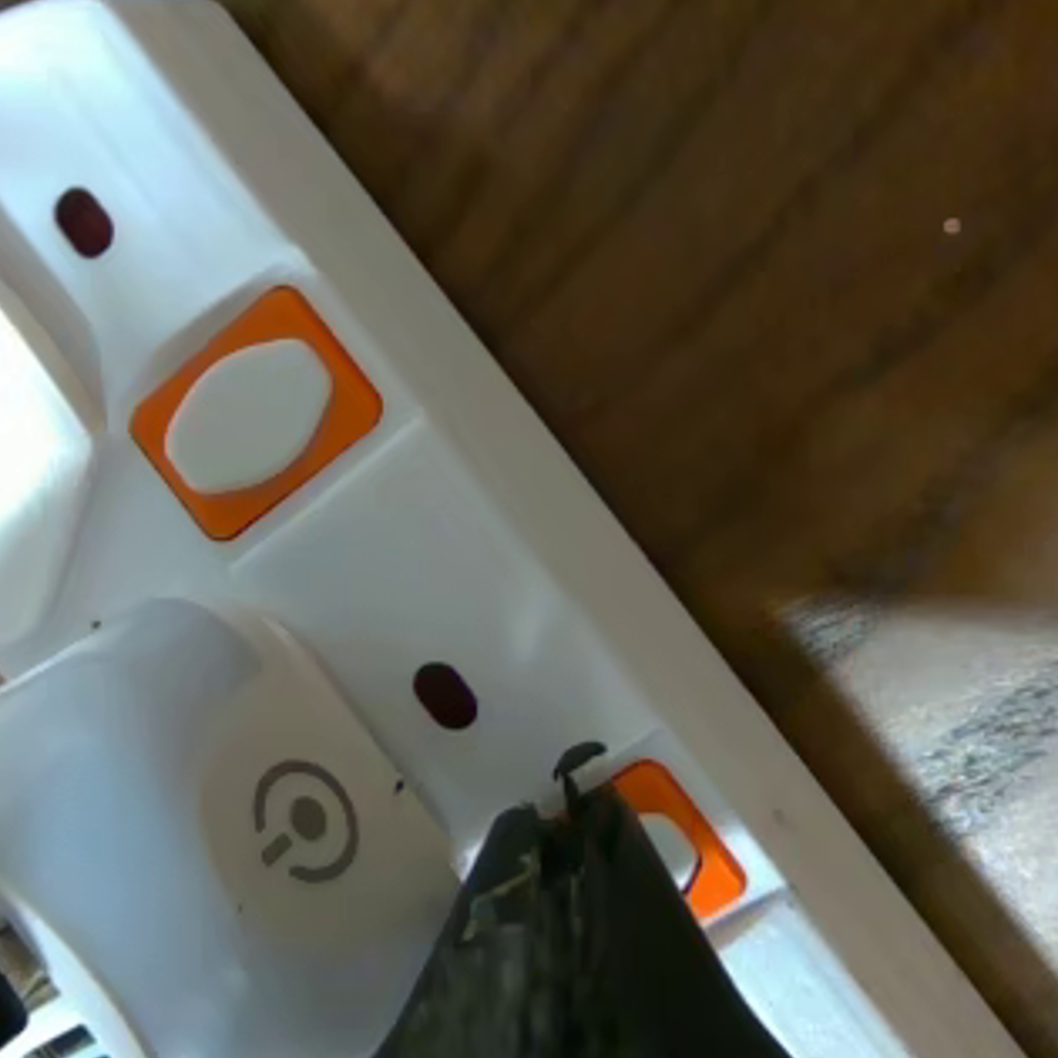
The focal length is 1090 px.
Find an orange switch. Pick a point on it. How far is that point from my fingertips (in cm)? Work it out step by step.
Where the fingertips would meet: pixel (518, 895), depth ~ 9.5 cm
Orange switch: pixel (267, 404), depth ~ 10.0 cm
Forward = object depth - fingertip depth = 10.0 - 9.5 = 0.5 cm
Right of the fingertips ~ -2.3 cm
Down from the fingertips ~ -4.3 cm
Distance = sqrt(forward**2 + right**2 + down**2) = sqrt(0.5**2 + (-2.3)**2 + (-4.3)**2) = 4.9 cm
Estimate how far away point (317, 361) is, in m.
0.099
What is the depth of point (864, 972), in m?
0.100
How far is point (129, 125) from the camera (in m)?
0.098
